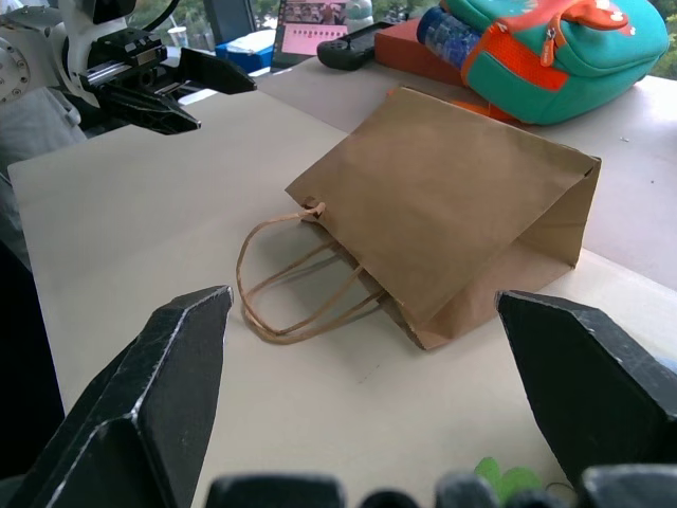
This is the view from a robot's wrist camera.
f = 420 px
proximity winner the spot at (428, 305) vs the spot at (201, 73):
The spot at (428, 305)
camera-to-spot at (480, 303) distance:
281 mm
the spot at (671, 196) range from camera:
354 mm
